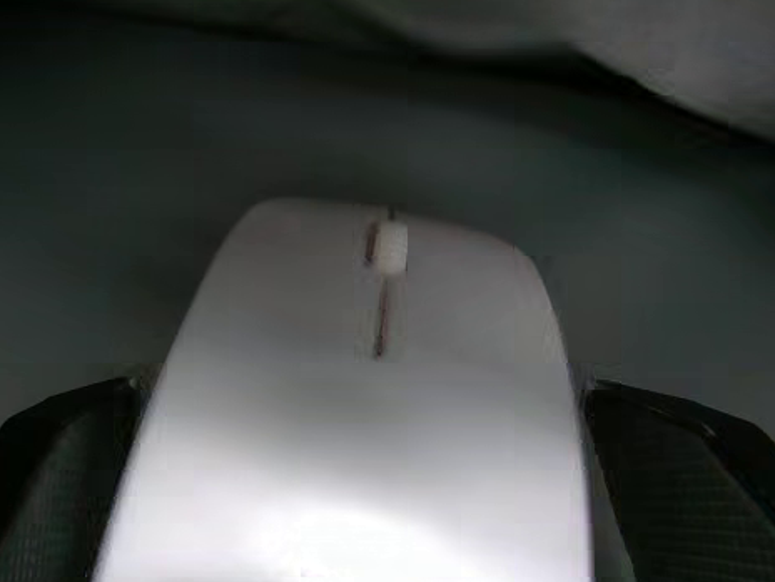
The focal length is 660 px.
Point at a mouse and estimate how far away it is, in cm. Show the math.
Position in the image: (346, 546)
Edge pixels: (127, 468), (583, 468)
Size in pixels = 583 - 127 = 456 px
Actual size ≈ 5.3 cm
Distance = focal length · actual size / size in pixels = 660 · 5.3 / 456 = 7.7 cm
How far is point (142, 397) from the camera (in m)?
0.09
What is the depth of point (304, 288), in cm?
9.3
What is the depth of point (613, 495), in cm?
9.3
